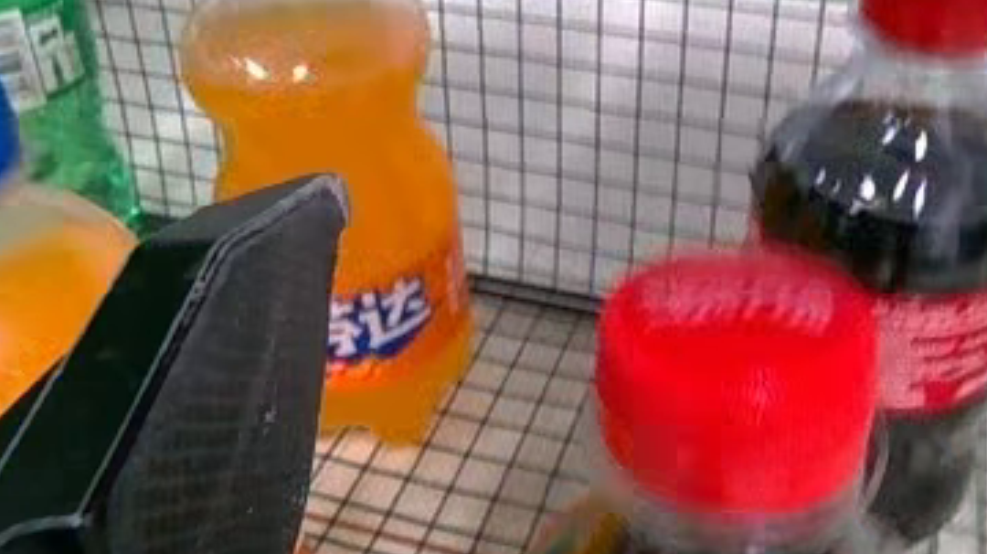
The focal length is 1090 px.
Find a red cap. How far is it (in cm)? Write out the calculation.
Location: (738, 374)
Endpoints: (596, 397), (878, 397)
Apparent size = 878 - 596 = 282 px
True size ≈ 3.2 cm
Distance from the camera = focal length * true size / apparent size = 1090 * 3.2 / 282 = 12.4 cm
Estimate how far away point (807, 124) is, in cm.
22.5
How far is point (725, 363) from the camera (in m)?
0.115
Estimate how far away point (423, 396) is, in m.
0.310
